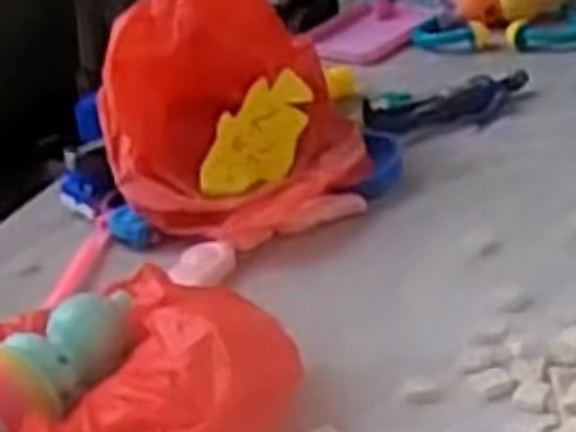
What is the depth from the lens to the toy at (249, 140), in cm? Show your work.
Edges: (288, 68), (237, 195)
True span across the line of sight ≈ 8.7 cm
Span in pixels = √((288 - 237)² + (195 - 68)²) = 137 px
Focal length ≈ 1280 px
Depth = focal length · true span / span in pixels = 1280 · 8.7 / 137 = 81.3 cm
